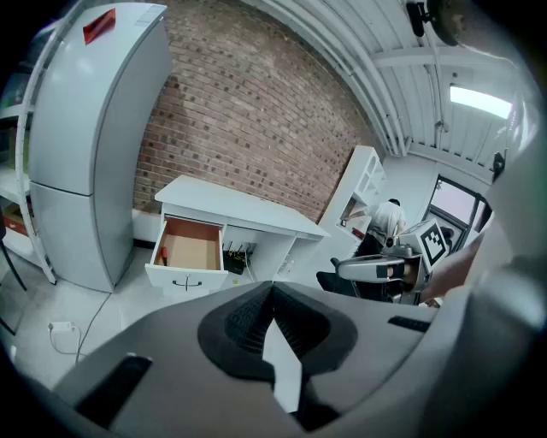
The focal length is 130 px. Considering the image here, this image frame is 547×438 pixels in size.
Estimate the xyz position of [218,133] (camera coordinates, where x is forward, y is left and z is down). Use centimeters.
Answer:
(87.5, 42.5, -67.5)

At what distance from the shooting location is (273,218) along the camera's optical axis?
864 mm

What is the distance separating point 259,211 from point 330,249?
1.199 m

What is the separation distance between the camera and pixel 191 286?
43.6cm

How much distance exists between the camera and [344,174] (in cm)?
158.8

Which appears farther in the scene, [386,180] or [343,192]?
[386,180]

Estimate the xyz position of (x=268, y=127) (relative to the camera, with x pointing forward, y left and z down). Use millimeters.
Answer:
(1015, 28, -814)

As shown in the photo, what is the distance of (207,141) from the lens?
867 mm

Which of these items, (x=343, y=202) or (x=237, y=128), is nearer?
(x=237, y=128)

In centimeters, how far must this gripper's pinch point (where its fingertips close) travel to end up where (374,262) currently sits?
15.5

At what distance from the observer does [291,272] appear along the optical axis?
1272 millimetres

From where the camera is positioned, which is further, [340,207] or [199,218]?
[340,207]

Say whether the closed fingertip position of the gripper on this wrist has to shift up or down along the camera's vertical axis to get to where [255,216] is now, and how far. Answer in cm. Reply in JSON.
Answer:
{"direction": "up", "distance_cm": 7.0}

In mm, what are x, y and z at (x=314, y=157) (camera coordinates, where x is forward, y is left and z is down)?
(1359, -483, -699)

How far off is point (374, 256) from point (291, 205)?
1350mm

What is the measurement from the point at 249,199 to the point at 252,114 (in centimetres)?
73.7

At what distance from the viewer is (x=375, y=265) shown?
153 millimetres

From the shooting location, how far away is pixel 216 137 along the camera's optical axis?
34.78 inches

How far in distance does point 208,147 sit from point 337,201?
1.612m

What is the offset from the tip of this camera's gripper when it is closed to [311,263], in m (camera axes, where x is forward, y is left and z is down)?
(1.651, -0.563, 0.586)

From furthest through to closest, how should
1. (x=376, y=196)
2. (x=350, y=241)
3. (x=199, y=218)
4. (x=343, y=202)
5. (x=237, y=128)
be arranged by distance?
(x=376, y=196) > (x=343, y=202) > (x=350, y=241) > (x=237, y=128) > (x=199, y=218)

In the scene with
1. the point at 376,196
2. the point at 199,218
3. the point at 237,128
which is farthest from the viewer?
the point at 376,196

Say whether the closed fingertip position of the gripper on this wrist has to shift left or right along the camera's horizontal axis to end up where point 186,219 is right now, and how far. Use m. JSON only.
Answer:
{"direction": "left", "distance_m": 0.434}

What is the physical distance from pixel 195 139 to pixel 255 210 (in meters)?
0.740

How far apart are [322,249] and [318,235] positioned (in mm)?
784

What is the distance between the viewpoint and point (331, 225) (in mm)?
1650

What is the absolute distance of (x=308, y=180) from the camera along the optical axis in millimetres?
1472
